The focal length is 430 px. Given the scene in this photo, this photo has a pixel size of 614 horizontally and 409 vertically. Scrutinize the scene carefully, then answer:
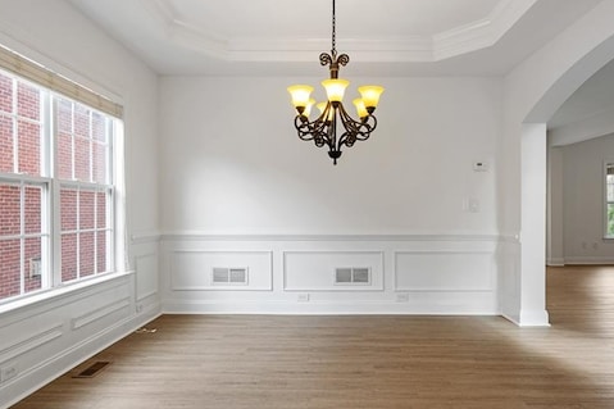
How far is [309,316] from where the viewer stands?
192 inches

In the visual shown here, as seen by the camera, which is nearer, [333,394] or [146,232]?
[333,394]

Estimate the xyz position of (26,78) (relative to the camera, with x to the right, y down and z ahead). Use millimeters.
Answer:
(-1804, -810, 2964)

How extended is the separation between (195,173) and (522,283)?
376cm

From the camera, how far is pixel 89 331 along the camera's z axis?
363 cm

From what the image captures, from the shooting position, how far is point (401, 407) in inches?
101

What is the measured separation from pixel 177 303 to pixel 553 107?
4520mm

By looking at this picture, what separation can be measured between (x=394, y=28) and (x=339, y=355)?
3009 millimetres

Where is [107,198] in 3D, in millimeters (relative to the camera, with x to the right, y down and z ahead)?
(-1830, -57, 4156)

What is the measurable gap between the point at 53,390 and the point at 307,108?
2.56 m

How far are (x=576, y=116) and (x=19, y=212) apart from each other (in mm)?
7993

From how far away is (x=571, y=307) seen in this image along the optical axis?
510cm

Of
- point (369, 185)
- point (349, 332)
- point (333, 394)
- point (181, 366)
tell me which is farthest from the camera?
point (369, 185)

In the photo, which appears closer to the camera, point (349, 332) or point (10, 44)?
point (10, 44)

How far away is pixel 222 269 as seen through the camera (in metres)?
5.08

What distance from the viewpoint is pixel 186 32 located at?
420cm

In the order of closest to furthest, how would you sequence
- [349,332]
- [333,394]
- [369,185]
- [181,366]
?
1. [333,394]
2. [181,366]
3. [349,332]
4. [369,185]

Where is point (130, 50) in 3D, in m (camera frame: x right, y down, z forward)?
(-1.70, -1.49, 4.37)

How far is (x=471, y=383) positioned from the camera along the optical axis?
289cm

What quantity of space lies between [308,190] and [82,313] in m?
2.52

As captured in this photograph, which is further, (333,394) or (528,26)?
(528,26)

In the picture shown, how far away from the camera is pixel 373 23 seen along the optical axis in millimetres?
3988

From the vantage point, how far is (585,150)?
9211mm
